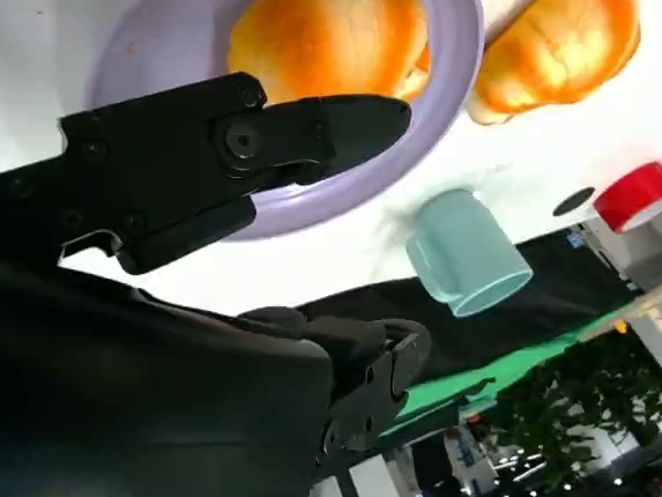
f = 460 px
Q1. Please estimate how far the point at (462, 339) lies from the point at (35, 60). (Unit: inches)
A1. 32.4

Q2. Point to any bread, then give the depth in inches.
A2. (325, 32), 6.6in

